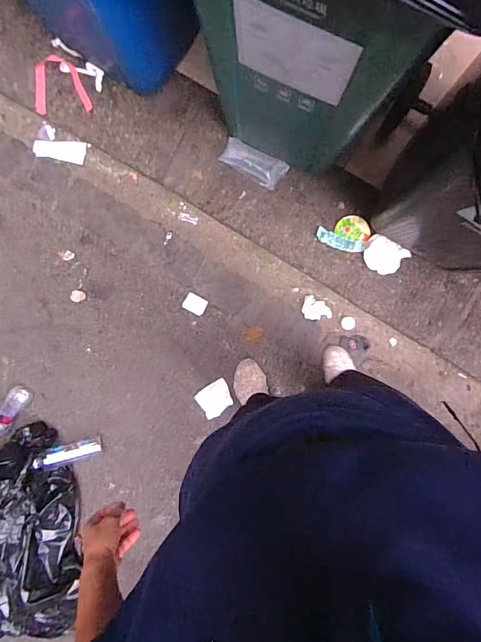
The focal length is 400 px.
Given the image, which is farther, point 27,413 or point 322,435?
point 27,413

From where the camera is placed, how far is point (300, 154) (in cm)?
109.8

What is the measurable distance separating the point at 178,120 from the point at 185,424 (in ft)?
2.961

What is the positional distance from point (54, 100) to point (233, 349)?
35.63 inches

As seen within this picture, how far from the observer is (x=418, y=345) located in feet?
4.013

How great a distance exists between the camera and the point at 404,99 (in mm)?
1007

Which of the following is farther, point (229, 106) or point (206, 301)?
point (206, 301)

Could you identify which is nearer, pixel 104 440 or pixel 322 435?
pixel 322 435

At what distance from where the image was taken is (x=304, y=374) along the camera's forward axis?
4.016ft

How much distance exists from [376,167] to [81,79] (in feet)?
2.862

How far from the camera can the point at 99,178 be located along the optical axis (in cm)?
121.8

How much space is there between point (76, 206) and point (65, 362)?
1.585ft

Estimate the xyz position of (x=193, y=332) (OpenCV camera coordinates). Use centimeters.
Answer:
(-14.5, 3.5, 123.8)

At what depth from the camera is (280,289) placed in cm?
123.2

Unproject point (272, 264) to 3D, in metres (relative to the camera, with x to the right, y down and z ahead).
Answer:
(0.098, -0.173, 1.228)

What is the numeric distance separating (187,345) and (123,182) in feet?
1.747

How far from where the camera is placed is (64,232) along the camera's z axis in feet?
4.065

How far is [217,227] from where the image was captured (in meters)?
1.231

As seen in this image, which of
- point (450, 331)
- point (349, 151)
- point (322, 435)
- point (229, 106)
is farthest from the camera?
point (450, 331)

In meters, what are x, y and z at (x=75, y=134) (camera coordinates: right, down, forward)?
(-0.497, -0.560, 1.206)

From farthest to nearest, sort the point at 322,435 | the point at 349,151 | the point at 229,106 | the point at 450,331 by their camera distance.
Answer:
1. the point at 450,331
2. the point at 349,151
3. the point at 229,106
4. the point at 322,435

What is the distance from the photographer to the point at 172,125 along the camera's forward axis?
3.822 ft

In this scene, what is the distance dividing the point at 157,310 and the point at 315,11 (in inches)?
34.72
